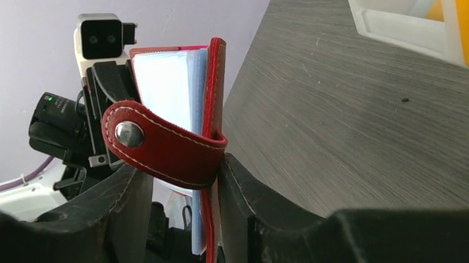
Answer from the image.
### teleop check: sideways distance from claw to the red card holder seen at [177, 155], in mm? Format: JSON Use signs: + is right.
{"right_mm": -2}

